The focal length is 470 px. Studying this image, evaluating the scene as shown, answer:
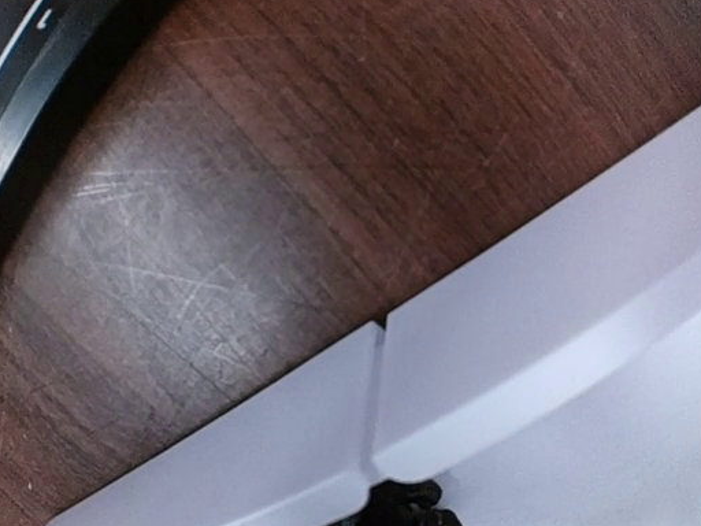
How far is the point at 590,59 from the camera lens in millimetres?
66

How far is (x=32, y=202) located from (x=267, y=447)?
0.073 metres

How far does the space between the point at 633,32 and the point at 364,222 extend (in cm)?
5.9

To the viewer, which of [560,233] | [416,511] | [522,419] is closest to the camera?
[522,419]

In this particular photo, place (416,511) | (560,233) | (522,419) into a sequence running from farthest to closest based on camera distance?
(416,511), (560,233), (522,419)

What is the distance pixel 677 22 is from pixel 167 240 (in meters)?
0.103

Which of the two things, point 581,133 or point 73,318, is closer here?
point 581,133

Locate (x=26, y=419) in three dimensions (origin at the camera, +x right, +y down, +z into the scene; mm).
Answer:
(-90, 42, 102)

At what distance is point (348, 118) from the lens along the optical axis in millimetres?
74

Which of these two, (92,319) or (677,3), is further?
(92,319)

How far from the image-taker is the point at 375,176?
7.6cm

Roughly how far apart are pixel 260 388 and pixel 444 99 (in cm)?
6.4

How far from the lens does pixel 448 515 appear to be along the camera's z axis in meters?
0.082

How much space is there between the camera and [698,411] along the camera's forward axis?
75 millimetres

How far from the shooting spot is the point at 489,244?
0.252 ft

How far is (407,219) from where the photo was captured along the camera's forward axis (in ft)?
0.253

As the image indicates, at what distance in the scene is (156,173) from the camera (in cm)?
8.0

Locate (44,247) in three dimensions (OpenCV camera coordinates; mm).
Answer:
(-67, -4, 87)

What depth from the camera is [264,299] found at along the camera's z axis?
8.4 centimetres

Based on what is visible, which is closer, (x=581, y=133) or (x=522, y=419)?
(x=522, y=419)

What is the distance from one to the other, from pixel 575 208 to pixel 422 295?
29 millimetres

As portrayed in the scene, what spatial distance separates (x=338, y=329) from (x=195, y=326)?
0.029 meters

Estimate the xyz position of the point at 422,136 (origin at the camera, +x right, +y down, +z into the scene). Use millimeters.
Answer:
(12, -21, 73)
